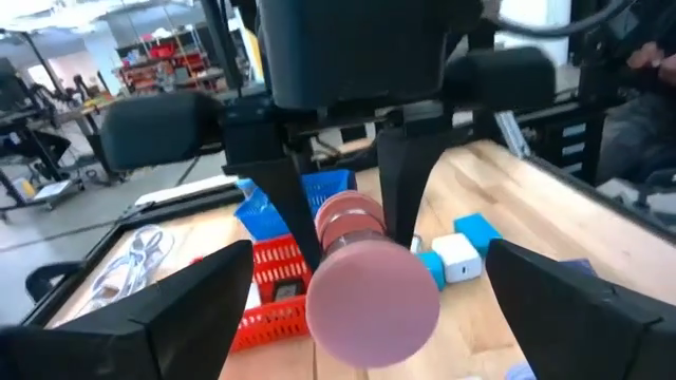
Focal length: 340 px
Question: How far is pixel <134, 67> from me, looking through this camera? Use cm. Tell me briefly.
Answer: I'd estimate 425 cm.

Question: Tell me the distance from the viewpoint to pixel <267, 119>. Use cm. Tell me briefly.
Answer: Roughly 14 cm.

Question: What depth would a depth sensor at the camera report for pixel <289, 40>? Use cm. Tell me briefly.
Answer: The depth is 8 cm.

